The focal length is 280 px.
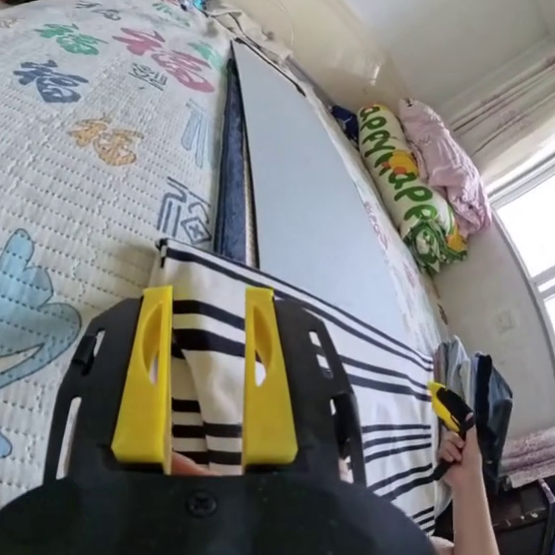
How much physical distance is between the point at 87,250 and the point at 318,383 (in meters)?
0.17

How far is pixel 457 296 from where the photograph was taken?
5.210ft

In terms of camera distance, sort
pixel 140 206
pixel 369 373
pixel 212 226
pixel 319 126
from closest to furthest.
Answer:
pixel 140 206 < pixel 212 226 < pixel 369 373 < pixel 319 126

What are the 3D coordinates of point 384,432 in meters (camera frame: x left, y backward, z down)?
(-0.155, -0.338, 0.204)

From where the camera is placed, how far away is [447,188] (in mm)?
1330

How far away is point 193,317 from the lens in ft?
0.60

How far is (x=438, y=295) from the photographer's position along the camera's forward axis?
1670 millimetres

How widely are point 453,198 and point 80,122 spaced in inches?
63.57

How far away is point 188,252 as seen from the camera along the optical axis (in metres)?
0.20

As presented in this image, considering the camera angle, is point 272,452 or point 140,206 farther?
point 140,206

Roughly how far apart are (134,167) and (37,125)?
102 mm

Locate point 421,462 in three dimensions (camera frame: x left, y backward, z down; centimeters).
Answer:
(-27.4, -40.7, 31.5)

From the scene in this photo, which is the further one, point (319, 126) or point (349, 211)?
point (319, 126)

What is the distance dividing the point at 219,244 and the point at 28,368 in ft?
0.63

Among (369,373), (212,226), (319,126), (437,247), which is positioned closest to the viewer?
(212,226)

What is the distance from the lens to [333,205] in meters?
0.59

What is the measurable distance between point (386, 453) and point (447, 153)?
1551 mm

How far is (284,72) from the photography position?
128.7cm

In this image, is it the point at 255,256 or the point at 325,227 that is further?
the point at 325,227

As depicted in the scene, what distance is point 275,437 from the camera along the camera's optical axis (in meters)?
0.07

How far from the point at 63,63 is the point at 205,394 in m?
0.40

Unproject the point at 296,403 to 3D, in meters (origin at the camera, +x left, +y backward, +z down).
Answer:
(-0.007, -0.075, 0.035)

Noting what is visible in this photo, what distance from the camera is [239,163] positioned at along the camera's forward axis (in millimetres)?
368
